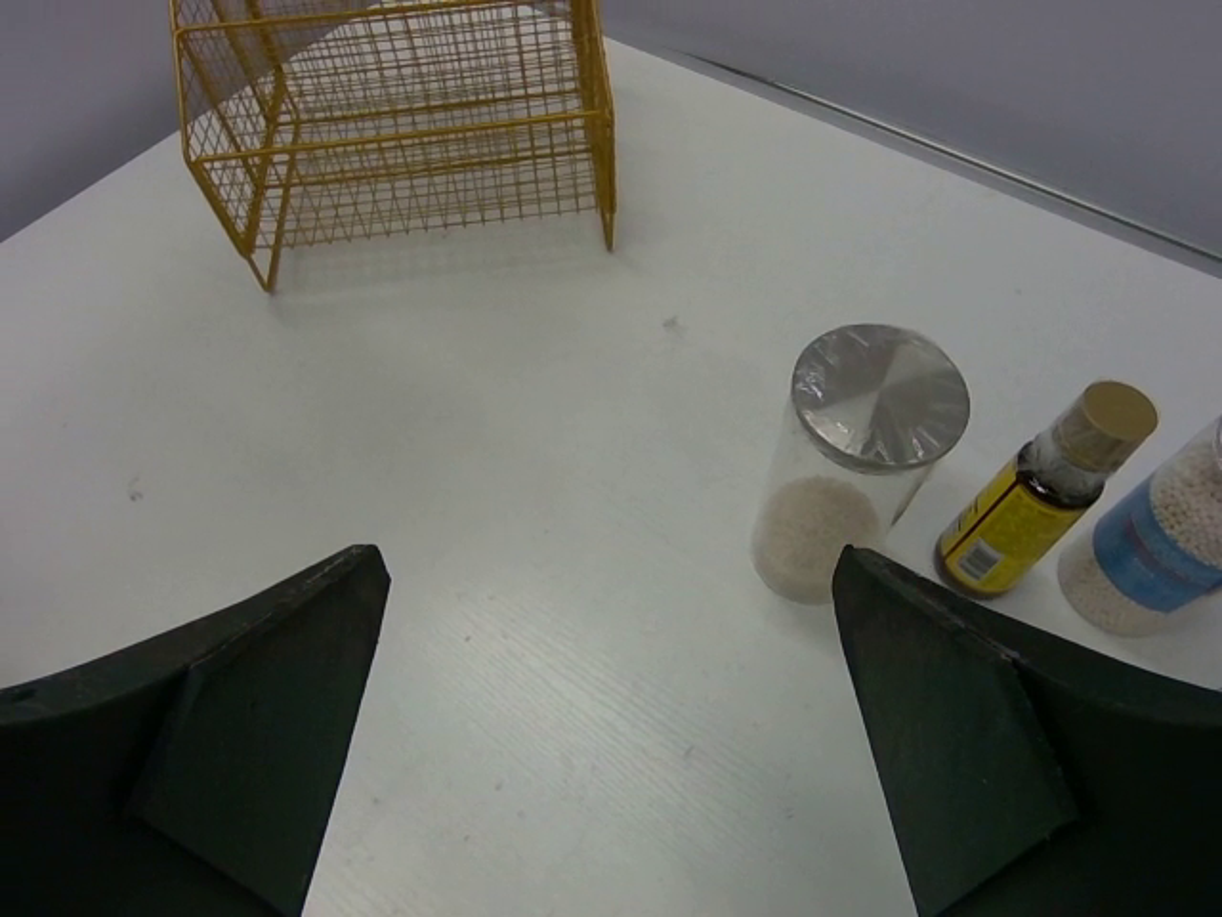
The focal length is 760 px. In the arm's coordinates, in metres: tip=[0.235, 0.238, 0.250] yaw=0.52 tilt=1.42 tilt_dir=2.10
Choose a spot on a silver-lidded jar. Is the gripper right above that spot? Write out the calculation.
Silver-lidded jar: at (881, 405)
Where the gripper would land: (628, 777)
Error right in the image ≈ 0.101 m
Error up in the image ≈ 0.108 m
Image right, in the arm's axes = (cos(yaw), sin(yaw)) = (cos(0.52), sin(0.52)) = (0.868, 0.497)
Image up, in the arm's axes = (-sin(yaw), cos(yaw)) = (-0.497, 0.868)
Move = error right × image right + error up × image up = 0.101 × (0.868, 0.497) + 0.108 × (-0.497, 0.868) = (0.034, 0.144) m
Goal = tip + move = (0.235, 0.238) + (0.034, 0.144) = (0.269, 0.382) m
Length of the move = √(0.034² + 0.144²) = 0.148 m
Lined up (within 0.02 m)? 0.148 ≥ 0.02, so no
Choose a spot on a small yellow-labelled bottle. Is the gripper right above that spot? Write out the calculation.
Small yellow-labelled bottle: at (1058, 472)
Where the gripper would land: (628, 777)
Error right in the image ≈ 0.181 m
Error up in the image ≈ 0.097 m
Image right, in the arm's axes = (cos(yaw), sin(yaw)) = (cos(0.52), sin(0.52)) = (0.868, 0.497)
Image up, in the arm's axes = (-sin(yaw), cos(yaw)) = (-0.497, 0.868)
Move = error right × image right + error up × image up = 0.181 × (0.868, 0.497) + 0.097 × (-0.497, 0.868) = (0.109, 0.174) m
Goal = tip + move = (0.235, 0.238) + (0.109, 0.174) = (0.344, 0.412) m
Length of the move = √(0.109² + 0.174²) = 0.205 m
Lined up (within 0.02 m)? 0.205 ≥ 0.02, so no
